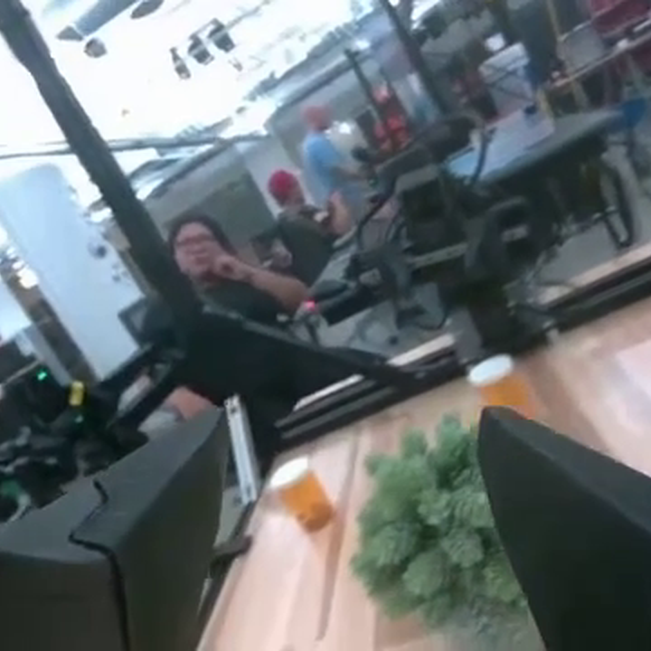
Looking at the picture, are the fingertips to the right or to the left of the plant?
left

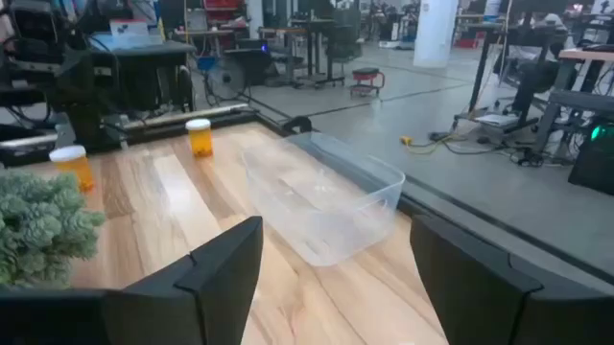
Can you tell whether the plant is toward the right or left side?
left

